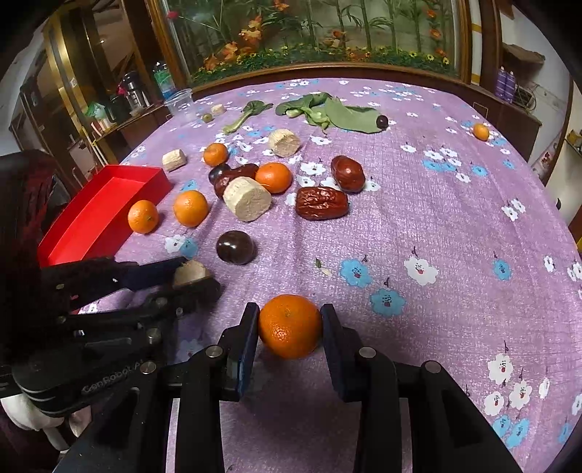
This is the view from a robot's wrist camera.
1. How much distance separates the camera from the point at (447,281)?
~13.1 cm
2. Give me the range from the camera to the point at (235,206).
~17.7 cm
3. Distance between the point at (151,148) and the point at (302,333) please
~52.5 cm
